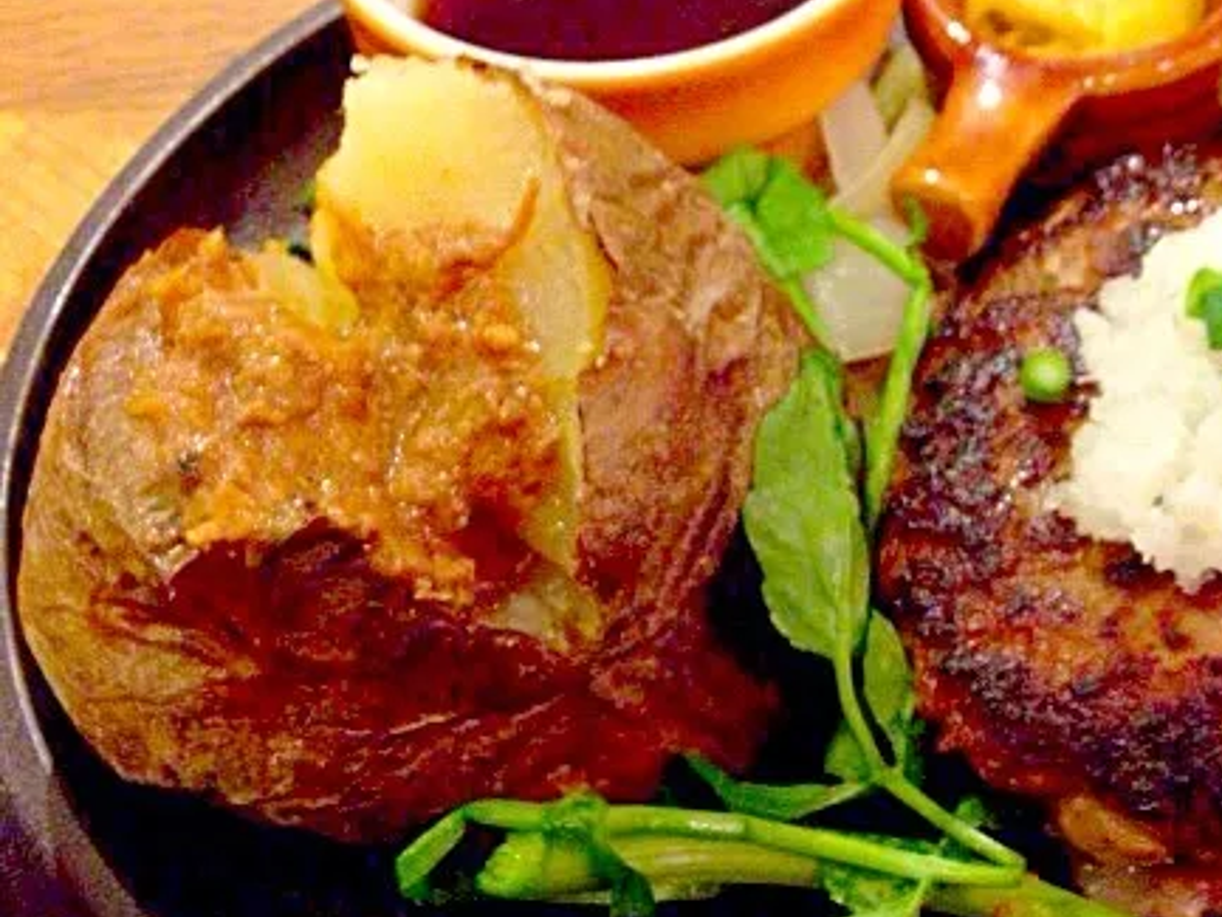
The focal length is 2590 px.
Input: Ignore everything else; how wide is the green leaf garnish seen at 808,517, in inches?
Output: The physical width of the green leaf garnish seen at 808,517 comes out to 0.6 inches.
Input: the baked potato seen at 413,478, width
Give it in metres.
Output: In reality, the baked potato seen at 413,478 is 0.092 metres wide.
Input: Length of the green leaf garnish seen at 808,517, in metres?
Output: The physical length of the green leaf garnish seen at 808,517 comes to roughly 0.039 metres.
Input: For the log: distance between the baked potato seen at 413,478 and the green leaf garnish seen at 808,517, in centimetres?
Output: A straight line from the baked potato seen at 413,478 to the green leaf garnish seen at 808,517 would be 5.4 centimetres long.
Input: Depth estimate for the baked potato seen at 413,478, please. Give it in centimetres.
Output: The baked potato seen at 413,478 lies at roughly 31.1 centimetres from the camera.
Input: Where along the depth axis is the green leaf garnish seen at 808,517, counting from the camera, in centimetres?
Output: Relative to the camera, the green leaf garnish seen at 808,517 sits at a depth of 33.8 centimetres.
